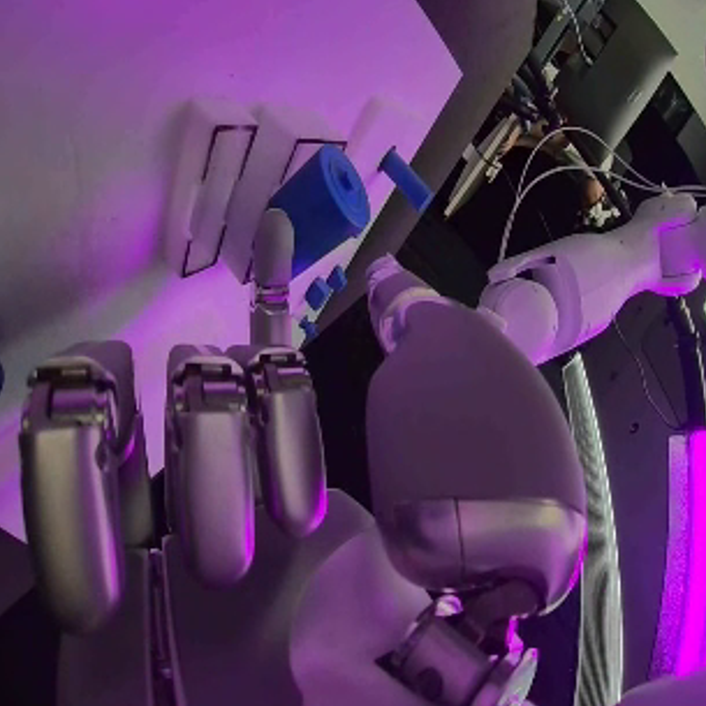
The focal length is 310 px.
Prompt: Pick the nearer of the spot at pixel (584, 429) and the blue cylinder near (320, 202).
1: the blue cylinder near (320, 202)
2: the spot at pixel (584, 429)
Response: 1

Prompt: The spot at pixel (241, 93): less than 60 mm from camera?
1: No
2: Yes
Response: 1

Prompt: At what distance from the camera does the spot at pixel (258, 167) appear?
1: 53 mm
2: 102 mm
3: 382 mm
4: 197 mm
Response: 2

Prompt: Depth to the spot at pixel (415, 195), please.
1: 116 mm
2: 218 mm
3: 62 mm
4: 33 mm
Response: 2

Prompt: distance camera the spot at pixel (237, 63)
1: 145 mm
2: 78 mm
Response: 2

Prompt: Find which of the spot at pixel (156, 371) and the spot at pixel (283, 167) lies farther from the camera.
1: the spot at pixel (156, 371)
2: the spot at pixel (283, 167)
Response: 1

